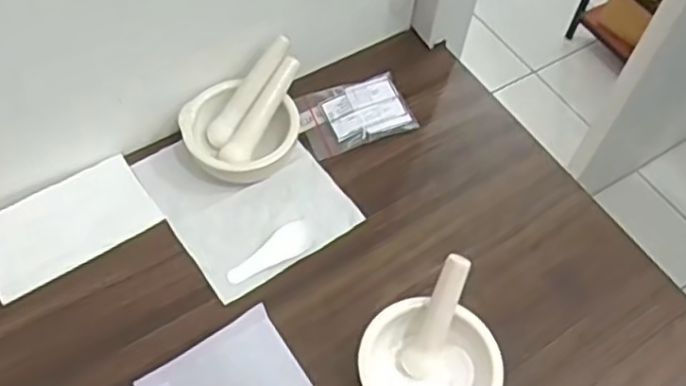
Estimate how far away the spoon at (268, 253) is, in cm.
57.8
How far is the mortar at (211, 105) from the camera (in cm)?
61.8
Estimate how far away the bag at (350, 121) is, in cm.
66.2
